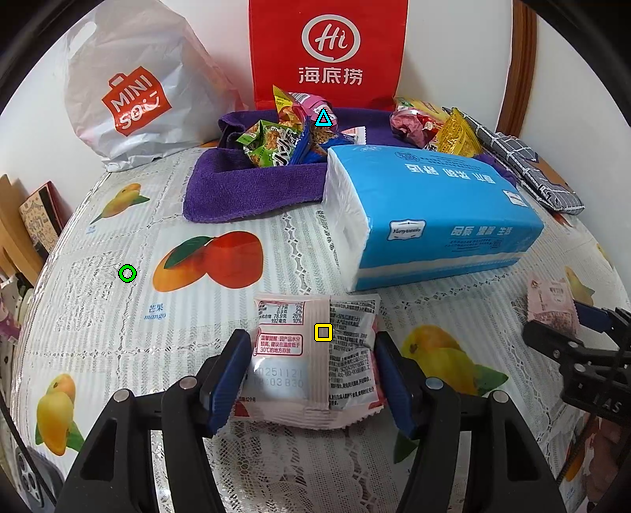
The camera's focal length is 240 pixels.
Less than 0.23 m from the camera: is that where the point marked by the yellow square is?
yes
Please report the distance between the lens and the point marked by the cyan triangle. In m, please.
It's roughly 0.202 m from the lens.
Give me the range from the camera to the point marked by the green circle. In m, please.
Estimated at 0.147 m.
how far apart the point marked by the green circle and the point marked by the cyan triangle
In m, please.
Just about 0.224 m.
